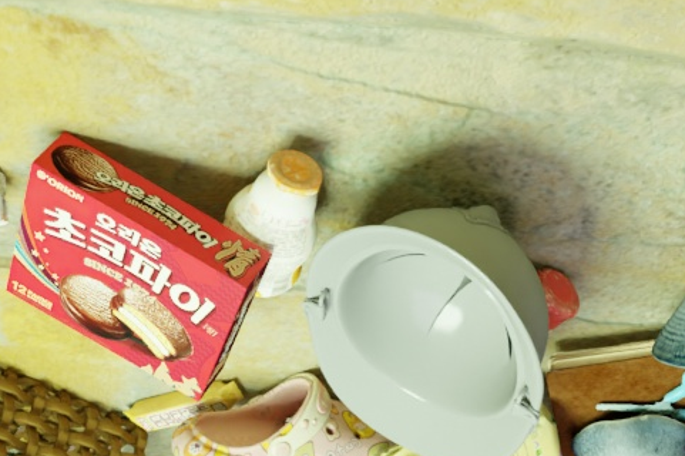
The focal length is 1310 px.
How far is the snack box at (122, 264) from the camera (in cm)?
86.9
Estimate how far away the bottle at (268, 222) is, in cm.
87.0
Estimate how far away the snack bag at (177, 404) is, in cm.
106.8
